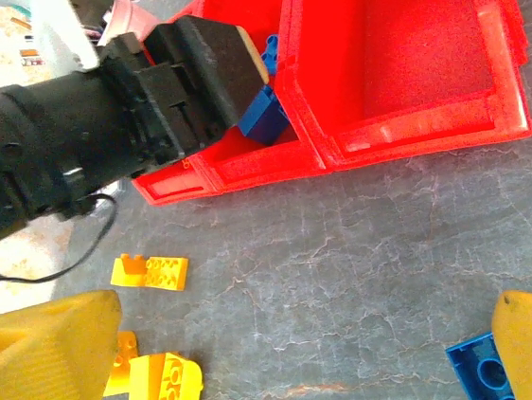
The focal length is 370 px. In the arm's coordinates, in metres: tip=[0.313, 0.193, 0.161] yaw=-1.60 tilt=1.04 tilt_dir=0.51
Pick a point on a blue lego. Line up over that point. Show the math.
Blue lego: pixel (474, 357)
Where the gripper would land: (487, 312)
Error right in the image ~ -0.004 m
Error up in the image ~ -0.020 m
Image right, in the arm's axes = (cos(yaw), sin(yaw)) = (cos(-1.60), sin(-1.60)) = (-0.029, -1.000)
Image up, in the arm's axes = (-sin(yaw), cos(yaw)) = (1.000, -0.029)
Move = error right * image right + error up * image up = -0.004 * (-0.029, -1.000) + (-0.020) * (1.000, -0.029) = (-0.020, 0.005) m
Target = tip + move = (0.313, 0.193) + (-0.020, 0.005) = (0.293, 0.198) m
Distance to move = sqrt((-0.020)**2 + 0.005**2) = 0.021 m
Lined up before moving (within 0.02 m)? 0.021 >= 0.02, so no
